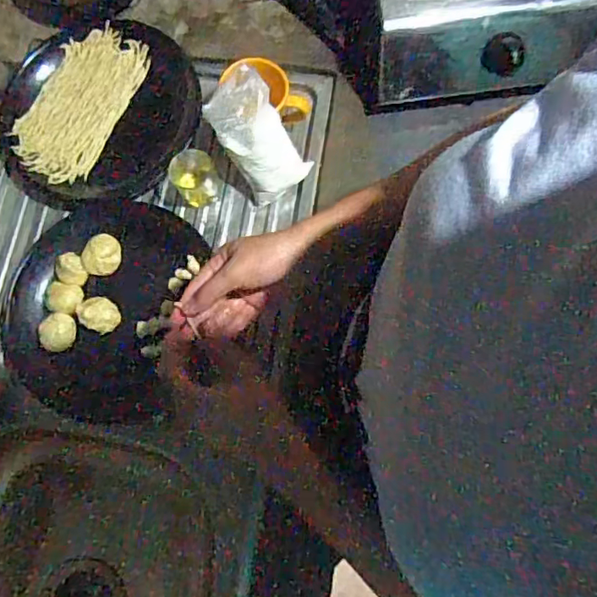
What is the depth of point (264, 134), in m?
0.612
